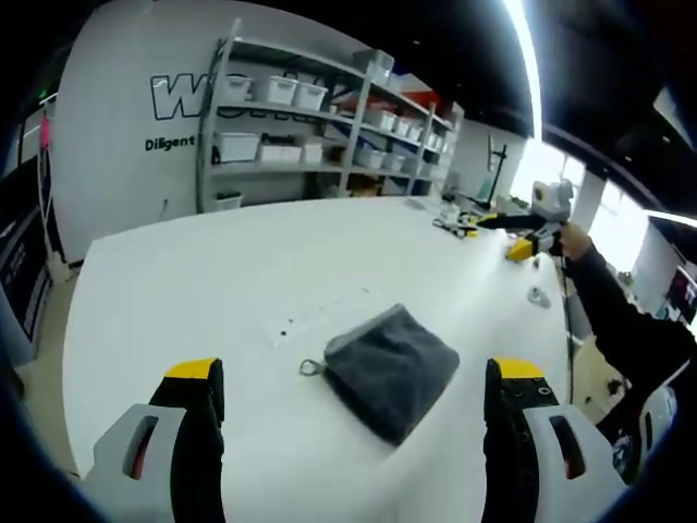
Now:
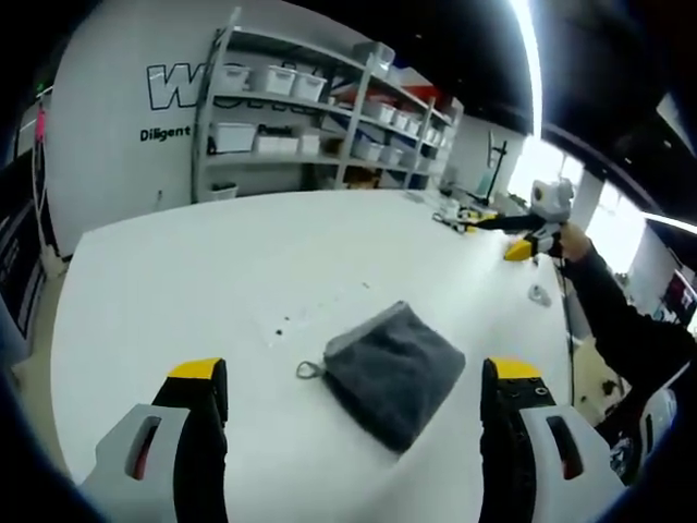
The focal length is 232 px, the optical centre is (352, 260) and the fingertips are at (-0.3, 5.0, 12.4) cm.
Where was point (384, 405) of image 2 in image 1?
[380, 399]
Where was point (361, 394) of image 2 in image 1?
[358, 388]
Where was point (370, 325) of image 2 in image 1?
[369, 326]
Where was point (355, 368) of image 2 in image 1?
[352, 364]
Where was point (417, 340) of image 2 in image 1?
[411, 340]
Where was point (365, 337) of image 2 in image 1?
[363, 336]
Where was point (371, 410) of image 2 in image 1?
[367, 402]
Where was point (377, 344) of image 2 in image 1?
[375, 344]
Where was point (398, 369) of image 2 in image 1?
[392, 366]
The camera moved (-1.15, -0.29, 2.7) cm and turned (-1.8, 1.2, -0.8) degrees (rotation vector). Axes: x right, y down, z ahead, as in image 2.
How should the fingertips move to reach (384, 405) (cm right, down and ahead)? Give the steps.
Same point in image 1: (380, 399)
Lens distortion: too large to triangulate
Estimated depth: about 22.6 cm
Right of the camera: about 3.7 cm
Down from the camera: about 16.7 cm
From the fingertips = (right, down, depth) - fingertips = (3.7, 16.7, 22.6) - (-0.3, 5.0, 12.4) = (4.0, 11.7, 10.2) cm
Between the fingers? no
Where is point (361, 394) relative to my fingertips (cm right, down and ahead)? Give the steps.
Same point in image 1: (358, 388)
Lens distortion: too large to triangulate
Estimated depth: about 23.7 cm
Right of the camera: about 1.1 cm
Down from the camera: about 15.6 cm
From the fingertips = (right, down, depth) - fingertips = (1.1, 15.6, 23.7) - (-0.3, 5.0, 12.4) = (1.4, 10.6, 11.3) cm
Between the fingers? no
